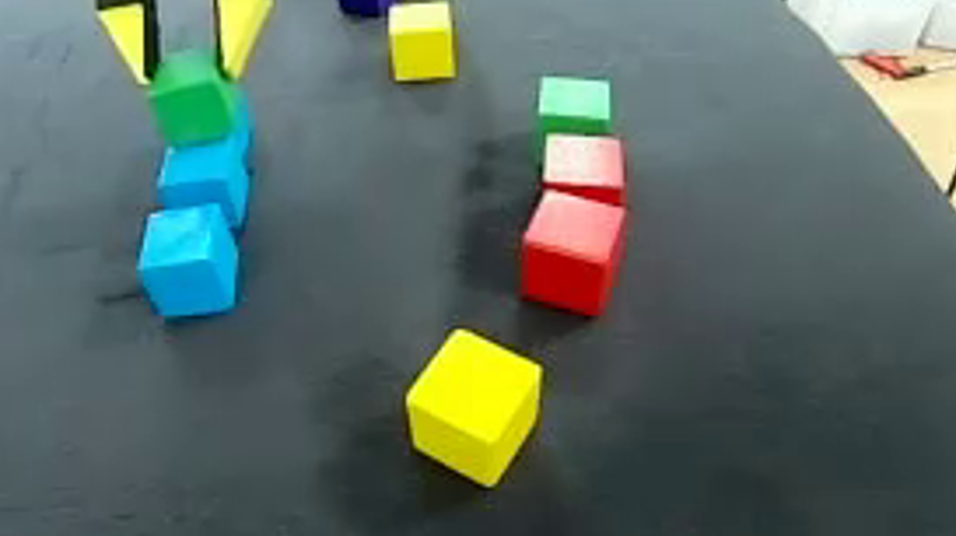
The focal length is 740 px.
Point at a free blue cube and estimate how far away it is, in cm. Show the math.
Location: (187, 268)
Endpoints: (189, 208), (189, 317)
Apparent size = 317 - 208 = 109 px
Actual size ≈ 4.2 cm
Distance = focal length * actual size / apparent size = 740 * 4.2 / 109 = 28.5 cm
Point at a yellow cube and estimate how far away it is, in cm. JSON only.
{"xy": [474, 401], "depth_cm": 21.3}
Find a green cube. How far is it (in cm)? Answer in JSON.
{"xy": [194, 103], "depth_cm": 28.9}
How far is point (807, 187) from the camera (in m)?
0.297
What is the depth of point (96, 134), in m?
0.376
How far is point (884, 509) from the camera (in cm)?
20.1
